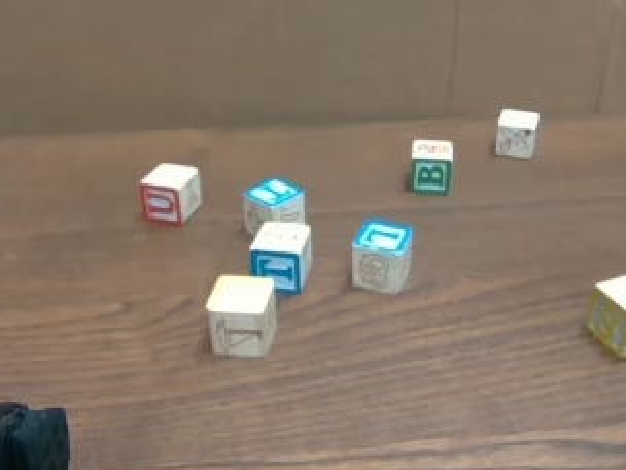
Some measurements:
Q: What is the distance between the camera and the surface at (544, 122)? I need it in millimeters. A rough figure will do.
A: Close to 614 millimeters.
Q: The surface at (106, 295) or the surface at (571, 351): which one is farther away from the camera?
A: I'd go with the surface at (106, 295).
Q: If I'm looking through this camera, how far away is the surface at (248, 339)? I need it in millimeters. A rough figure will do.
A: Close to 352 millimeters.
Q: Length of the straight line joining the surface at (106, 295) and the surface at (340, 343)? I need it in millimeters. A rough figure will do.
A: Approximately 147 millimeters.
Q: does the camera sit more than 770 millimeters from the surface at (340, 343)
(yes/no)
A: No
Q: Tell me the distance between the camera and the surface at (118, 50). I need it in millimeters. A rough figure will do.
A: Roughly 611 millimeters from the viewpoint.
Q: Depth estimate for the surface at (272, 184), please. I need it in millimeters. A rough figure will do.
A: Depth: 454 millimeters.
